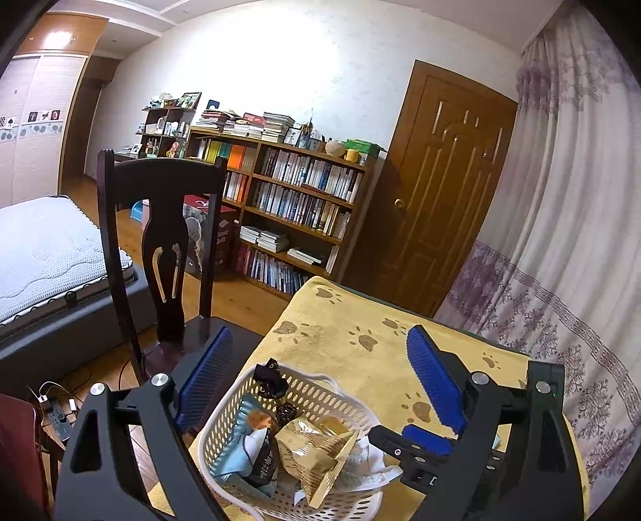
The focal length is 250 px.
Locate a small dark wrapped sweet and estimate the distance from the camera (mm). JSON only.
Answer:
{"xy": [271, 377], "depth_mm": 224}

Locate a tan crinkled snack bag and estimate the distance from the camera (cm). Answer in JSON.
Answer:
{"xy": [317, 457], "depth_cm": 15.3}

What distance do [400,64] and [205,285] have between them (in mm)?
1969

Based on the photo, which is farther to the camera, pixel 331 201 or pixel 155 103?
pixel 155 103

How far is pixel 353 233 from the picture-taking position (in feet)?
5.793

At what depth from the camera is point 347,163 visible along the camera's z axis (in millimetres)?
1467

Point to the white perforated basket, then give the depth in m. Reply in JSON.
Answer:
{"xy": [305, 391], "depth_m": 0.248}

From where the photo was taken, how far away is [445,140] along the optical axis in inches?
56.20

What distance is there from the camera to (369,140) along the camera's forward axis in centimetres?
160.5

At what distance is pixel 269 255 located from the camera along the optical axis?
187.7cm

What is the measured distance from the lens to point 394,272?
1.798m

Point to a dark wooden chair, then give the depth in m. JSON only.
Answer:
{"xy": [160, 225], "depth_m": 0.529}

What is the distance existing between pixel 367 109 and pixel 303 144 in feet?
1.832

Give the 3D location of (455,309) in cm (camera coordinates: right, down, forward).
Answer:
(89.6, 31.1, 140.9)

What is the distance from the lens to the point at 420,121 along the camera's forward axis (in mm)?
1441

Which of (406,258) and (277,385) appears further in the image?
(406,258)

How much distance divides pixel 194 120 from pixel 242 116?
2.767 ft

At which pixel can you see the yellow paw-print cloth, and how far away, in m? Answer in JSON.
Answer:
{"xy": [361, 321], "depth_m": 0.504}

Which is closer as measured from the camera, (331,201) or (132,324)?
(132,324)

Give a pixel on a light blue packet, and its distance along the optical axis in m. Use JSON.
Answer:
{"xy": [236, 445], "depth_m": 0.157}

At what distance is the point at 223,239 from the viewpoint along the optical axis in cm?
177.4

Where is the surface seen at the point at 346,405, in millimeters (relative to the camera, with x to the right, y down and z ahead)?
(32, 162, 244)

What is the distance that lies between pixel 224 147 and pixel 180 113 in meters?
0.999
